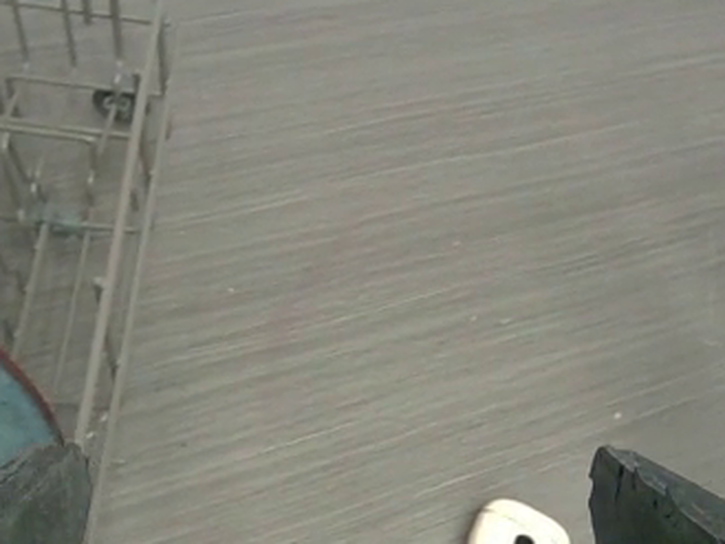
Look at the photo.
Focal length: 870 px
Compute the depth difference, the surface at (16, 305) minus the surface at (36, 441). Measure in cm.
=> The gap is 19.9 cm.
From where this photo was taken, how far away is the surface at (611, 69) in cm?
=> I'd estimate 69.9 cm.
Which is farther out, the surface at (433, 542) or the surface at (153, 194)?
=> The surface at (153, 194) is further away.
Assess if the surface at (322, 512) is at a larger distance from the camera than the surface at (166, 144).
=> Nope.
What's the straight distance from the surface at (322, 512) over to the surface at (153, 194) in cm?
=> Just about 22.5 cm.
Measure the straight-line distance from the surface at (433, 542) to the surface at (16, 305). Measure in cm.
=> 27.1 cm or so.
